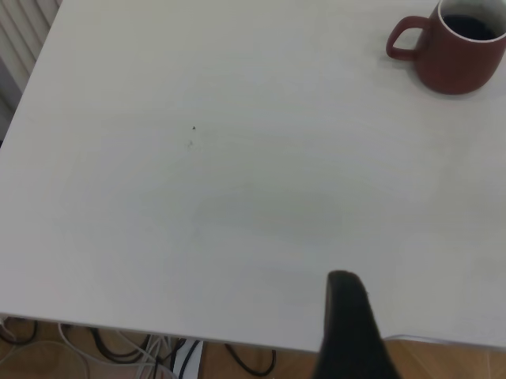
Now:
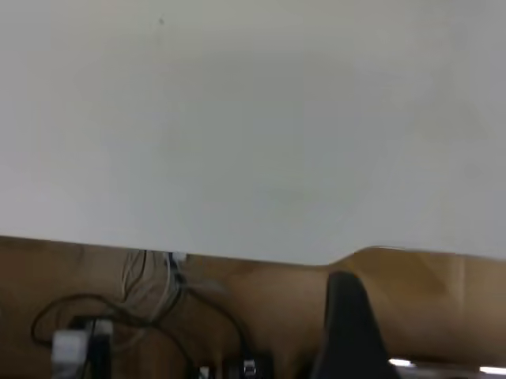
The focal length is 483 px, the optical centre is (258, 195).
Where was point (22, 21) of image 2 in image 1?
[72, 126]
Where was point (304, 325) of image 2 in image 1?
out of view
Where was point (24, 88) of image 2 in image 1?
[66, 181]
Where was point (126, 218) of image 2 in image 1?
[149, 300]
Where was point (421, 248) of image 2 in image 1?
[443, 337]
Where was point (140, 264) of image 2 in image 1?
out of view
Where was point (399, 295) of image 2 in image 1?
out of view
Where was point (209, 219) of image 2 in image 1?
[230, 303]
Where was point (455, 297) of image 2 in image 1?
out of view
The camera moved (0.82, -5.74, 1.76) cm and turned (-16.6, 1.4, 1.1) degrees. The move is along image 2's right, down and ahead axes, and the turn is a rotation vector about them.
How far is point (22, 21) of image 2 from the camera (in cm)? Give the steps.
Match in image 1: (72, 126)
Lens distortion: small
Corrected for the turn = (72, 126) rotated by (16.6, -1.4, -1.1) degrees = (38, -25)
Parallax in y = -25 - 21 = -46 px
Pixels from centre = -25 - 195 = -220 px
Depth = (focal length × move down - pixels from centre × move ahead) / parallax = (483 × (-5.74) - (-220) × 1.76) / (-46) = (-2772.42 - (-387.2)) / (-46) = -2385.22 / (-46) = 51.9 cm
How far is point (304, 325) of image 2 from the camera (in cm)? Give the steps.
Match in image 1: out of view, so can't triangulate
Estimated depth ≈ 135.7 cm
